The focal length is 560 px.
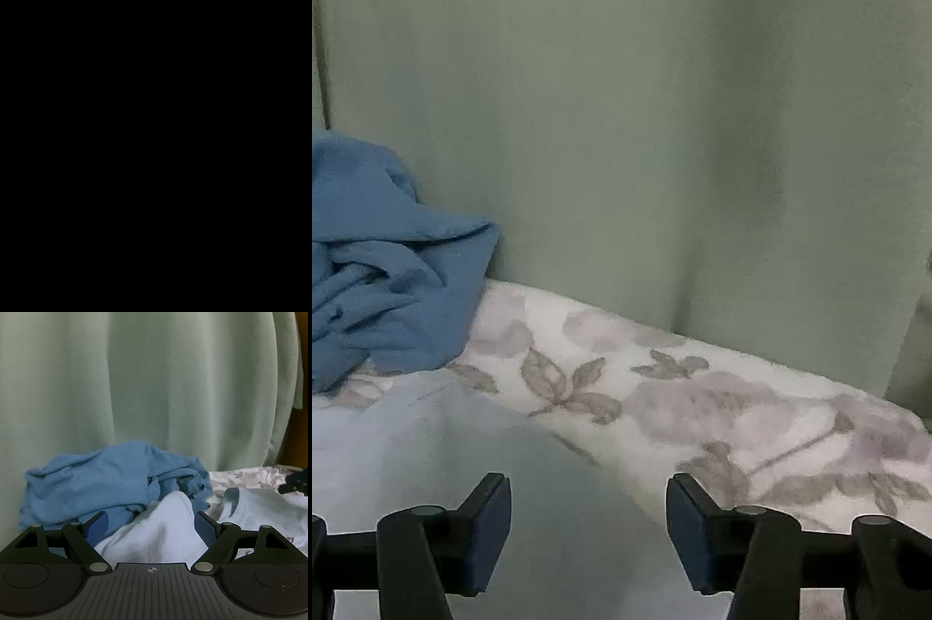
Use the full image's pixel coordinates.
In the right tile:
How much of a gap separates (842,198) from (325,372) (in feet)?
0.860

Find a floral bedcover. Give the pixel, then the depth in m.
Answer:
(739, 416), 0.266 m

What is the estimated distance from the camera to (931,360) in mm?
260

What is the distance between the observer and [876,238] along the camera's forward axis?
23.8 centimetres

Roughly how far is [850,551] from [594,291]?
270 mm

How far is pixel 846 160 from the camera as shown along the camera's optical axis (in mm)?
226

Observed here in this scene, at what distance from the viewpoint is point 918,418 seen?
261 millimetres

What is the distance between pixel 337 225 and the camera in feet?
1.025

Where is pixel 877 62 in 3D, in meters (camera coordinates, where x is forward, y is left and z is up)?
(0.196, -0.102, 0.099)

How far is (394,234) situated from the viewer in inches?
12.00

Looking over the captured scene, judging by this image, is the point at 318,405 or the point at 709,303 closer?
the point at 318,405

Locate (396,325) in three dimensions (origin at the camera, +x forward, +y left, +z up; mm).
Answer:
(282, 117, -7)

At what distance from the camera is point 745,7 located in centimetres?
22.3

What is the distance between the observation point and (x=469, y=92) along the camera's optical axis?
295 mm

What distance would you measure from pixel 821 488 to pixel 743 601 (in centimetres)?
18.6

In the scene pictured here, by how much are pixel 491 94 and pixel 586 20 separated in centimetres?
6.7

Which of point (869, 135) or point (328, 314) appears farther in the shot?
point (328, 314)

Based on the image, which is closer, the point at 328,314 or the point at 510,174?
the point at 328,314
